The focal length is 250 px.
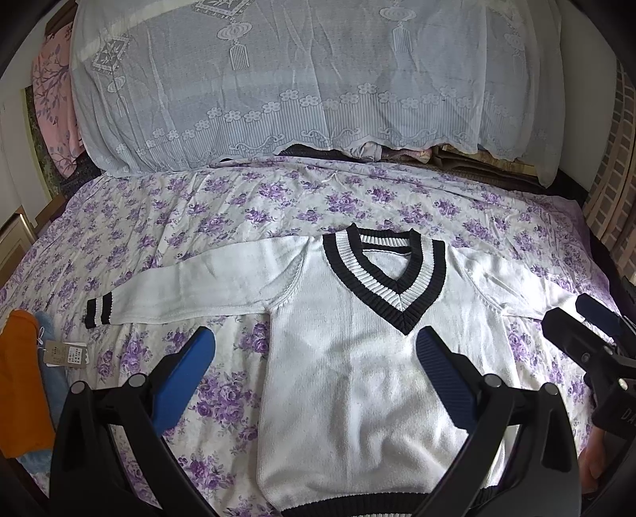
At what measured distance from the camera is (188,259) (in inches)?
14.77

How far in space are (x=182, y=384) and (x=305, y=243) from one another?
0.356m

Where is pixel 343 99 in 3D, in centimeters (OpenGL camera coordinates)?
(8.0, 44.4, -56.3)

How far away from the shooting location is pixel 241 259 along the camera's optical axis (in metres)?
0.380

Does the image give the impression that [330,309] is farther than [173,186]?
No

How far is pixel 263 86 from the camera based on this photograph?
546 mm

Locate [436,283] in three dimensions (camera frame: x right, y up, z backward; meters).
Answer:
(0.193, -0.035, -0.352)

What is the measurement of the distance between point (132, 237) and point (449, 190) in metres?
0.747

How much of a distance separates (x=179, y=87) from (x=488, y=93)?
2.953 feet

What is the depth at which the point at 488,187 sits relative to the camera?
1.742 ft

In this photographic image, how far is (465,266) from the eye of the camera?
0.378 meters

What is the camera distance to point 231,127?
626 millimetres

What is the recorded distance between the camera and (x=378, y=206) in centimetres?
51.0

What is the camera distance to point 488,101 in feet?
1.468

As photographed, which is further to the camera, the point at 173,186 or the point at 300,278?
the point at 173,186

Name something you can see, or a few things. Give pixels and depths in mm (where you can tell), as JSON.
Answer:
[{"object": "floral bed sheet", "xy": [223, 199], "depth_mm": 506}, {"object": "small white knit sweater", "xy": [358, 370], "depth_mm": 252}, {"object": "paper tag", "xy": [66, 352]}, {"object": "orange garment", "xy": [24, 382]}]

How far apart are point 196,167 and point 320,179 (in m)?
0.460

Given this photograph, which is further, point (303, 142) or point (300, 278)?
point (303, 142)
